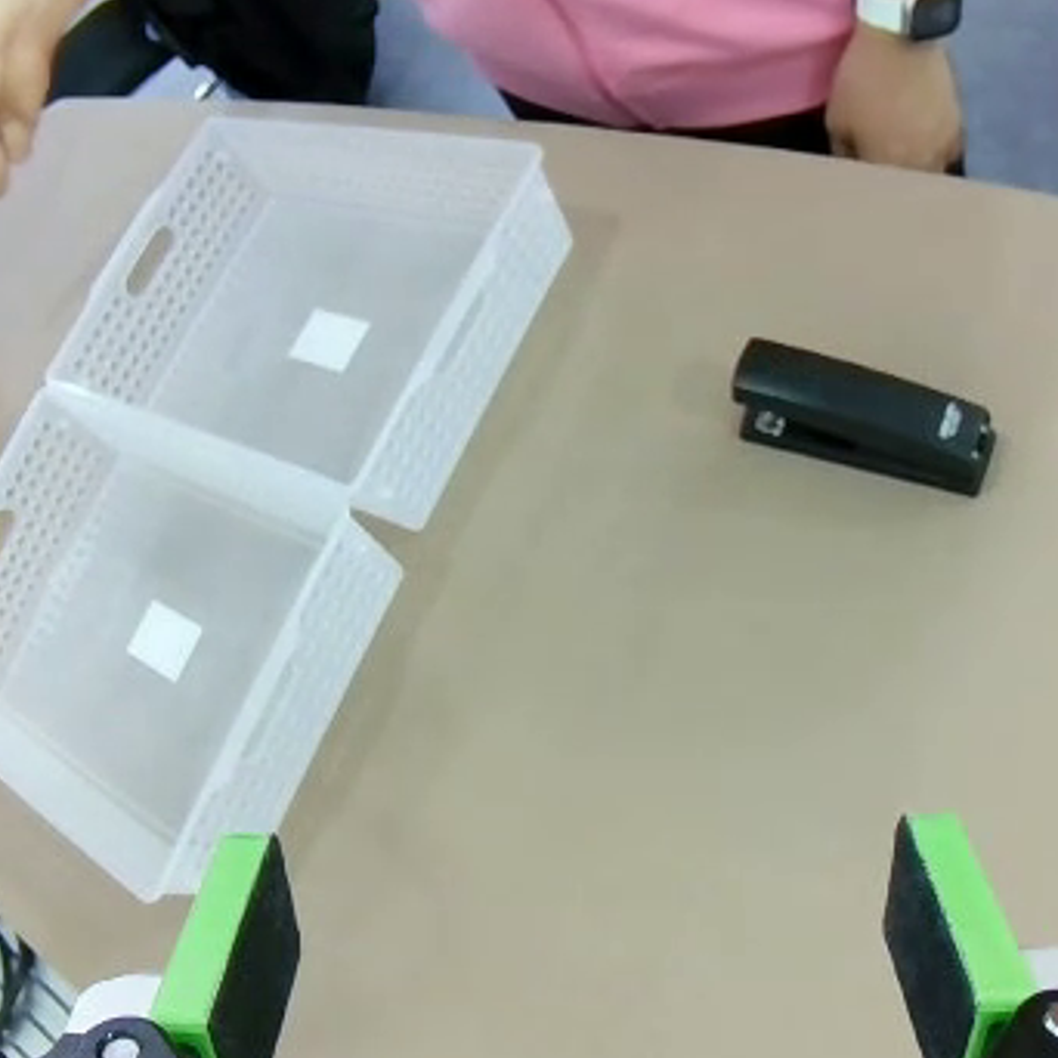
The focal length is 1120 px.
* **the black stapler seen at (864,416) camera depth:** 18.4 inches
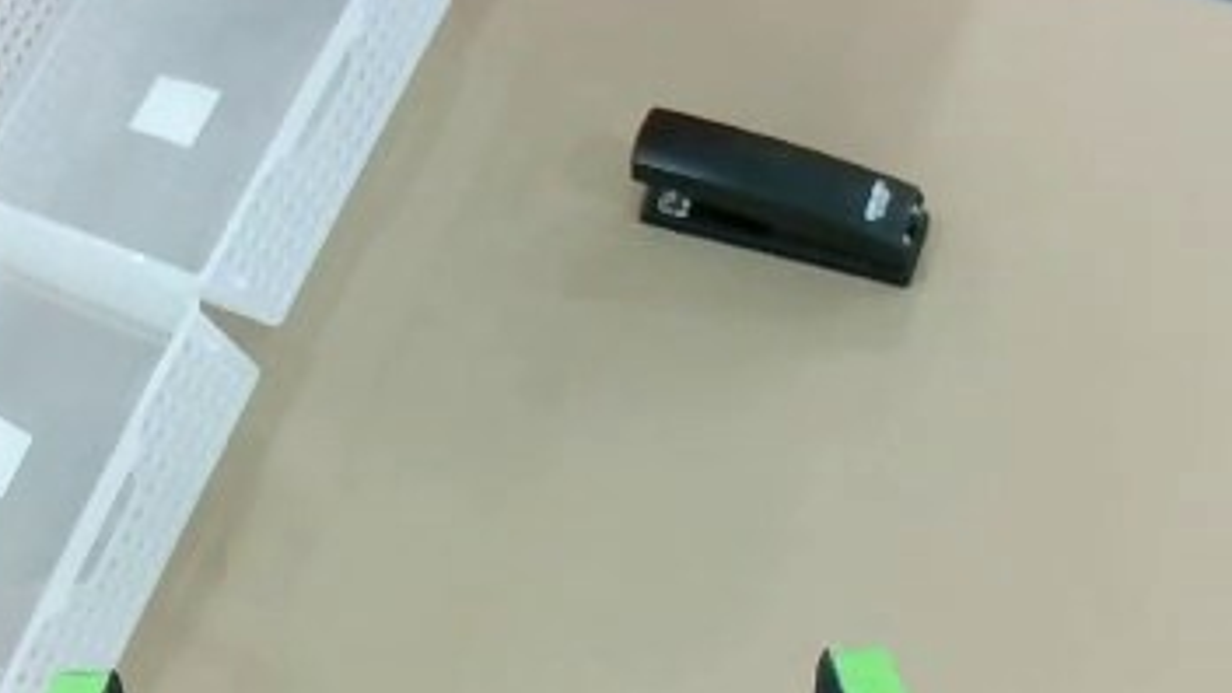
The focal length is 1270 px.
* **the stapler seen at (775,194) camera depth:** 18.4 inches
